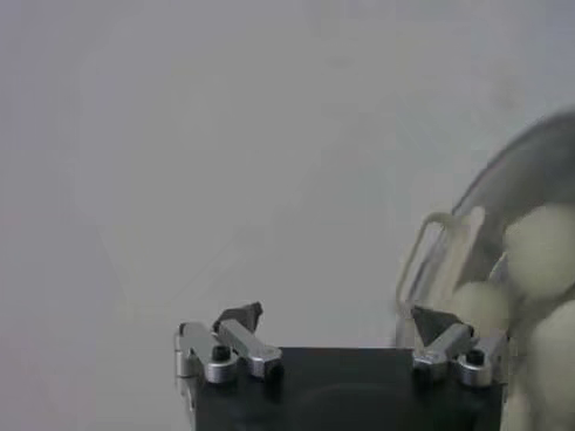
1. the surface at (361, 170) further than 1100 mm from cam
No
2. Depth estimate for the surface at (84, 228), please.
Around 629 mm
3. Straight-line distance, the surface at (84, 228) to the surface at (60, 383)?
Around 234 mm
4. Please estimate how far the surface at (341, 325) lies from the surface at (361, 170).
Around 251 mm
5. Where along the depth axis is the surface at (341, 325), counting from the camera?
Around 608 mm
